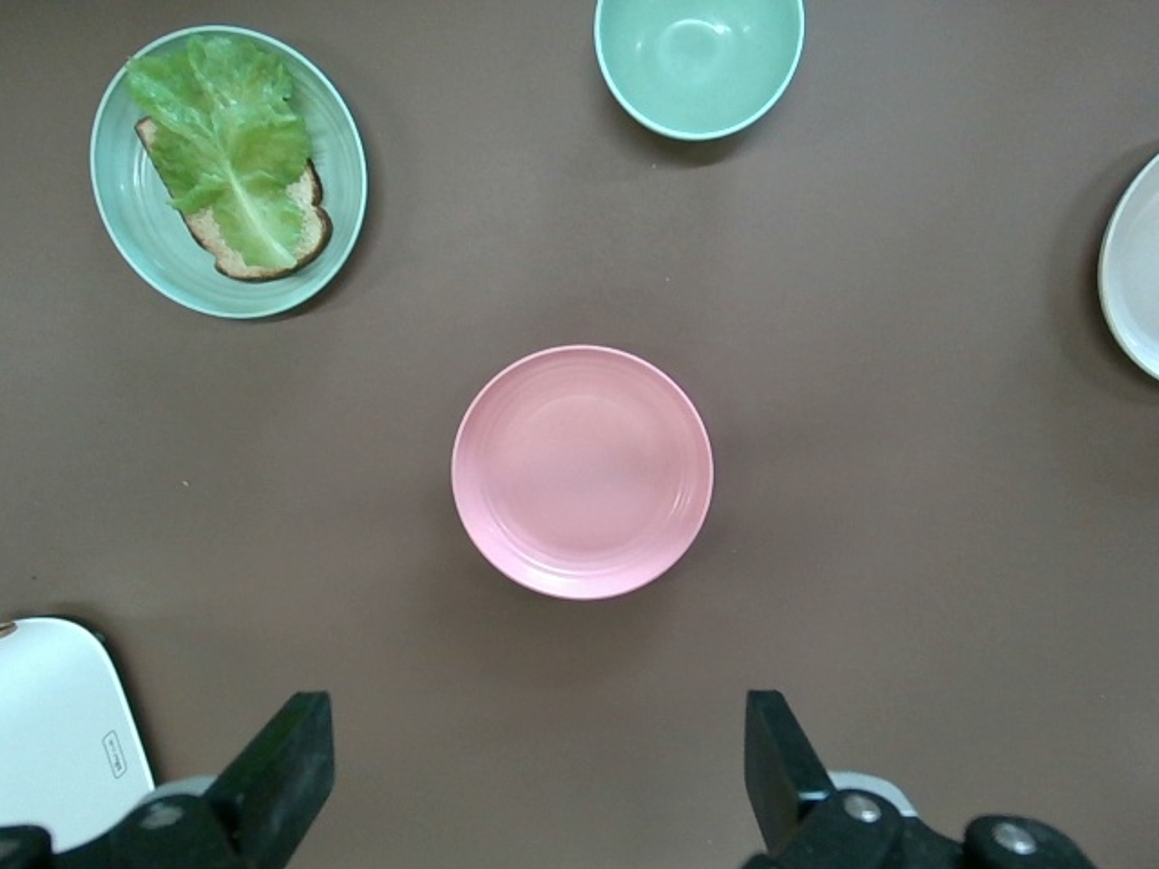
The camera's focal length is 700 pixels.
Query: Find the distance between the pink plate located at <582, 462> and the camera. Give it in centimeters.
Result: 55.1
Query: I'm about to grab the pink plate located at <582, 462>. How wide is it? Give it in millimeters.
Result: 196
